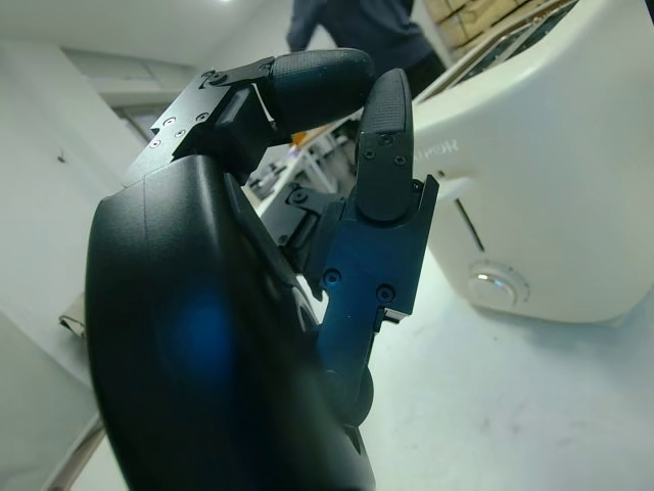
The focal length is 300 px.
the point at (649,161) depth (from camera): 0.158 meters.
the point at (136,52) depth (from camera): 2.466 meters.
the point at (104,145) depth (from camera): 1.812 meters.
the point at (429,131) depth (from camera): 0.174 meters.
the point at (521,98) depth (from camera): 0.141 meters.
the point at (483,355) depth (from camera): 0.223 meters.
